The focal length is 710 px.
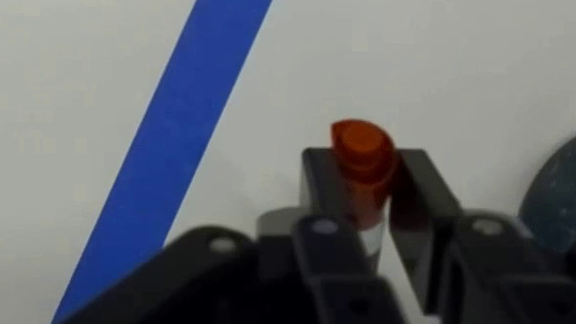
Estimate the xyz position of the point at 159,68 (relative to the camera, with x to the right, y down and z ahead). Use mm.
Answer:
(-43, -31, 233)

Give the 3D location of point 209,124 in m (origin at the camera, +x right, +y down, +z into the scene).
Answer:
(-0.027, -0.013, 0.241)

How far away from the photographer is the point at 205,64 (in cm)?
23.7

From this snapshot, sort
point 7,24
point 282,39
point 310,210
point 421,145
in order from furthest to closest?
point 421,145, point 282,39, point 7,24, point 310,210

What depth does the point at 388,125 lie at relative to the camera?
259 millimetres

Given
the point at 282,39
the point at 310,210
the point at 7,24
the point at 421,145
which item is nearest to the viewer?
the point at 310,210

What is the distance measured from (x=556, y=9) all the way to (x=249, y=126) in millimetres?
124

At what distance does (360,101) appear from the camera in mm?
255

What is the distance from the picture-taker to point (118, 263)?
239mm

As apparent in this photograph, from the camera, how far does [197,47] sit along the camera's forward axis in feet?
0.773

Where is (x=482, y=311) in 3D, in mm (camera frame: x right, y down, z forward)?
(29, 22, 110)

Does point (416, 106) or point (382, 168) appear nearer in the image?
point (382, 168)

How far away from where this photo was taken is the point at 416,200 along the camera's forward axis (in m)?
0.145

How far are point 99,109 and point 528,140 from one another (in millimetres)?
158

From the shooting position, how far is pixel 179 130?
238mm

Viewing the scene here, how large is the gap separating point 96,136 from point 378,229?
10.6 cm

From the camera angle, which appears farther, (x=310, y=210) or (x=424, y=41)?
(x=424, y=41)

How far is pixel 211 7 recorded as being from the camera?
0.235 metres

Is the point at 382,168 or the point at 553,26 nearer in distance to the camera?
the point at 382,168

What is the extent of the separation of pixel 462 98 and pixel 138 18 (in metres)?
0.120

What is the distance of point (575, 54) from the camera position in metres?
0.276

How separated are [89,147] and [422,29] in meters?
0.124
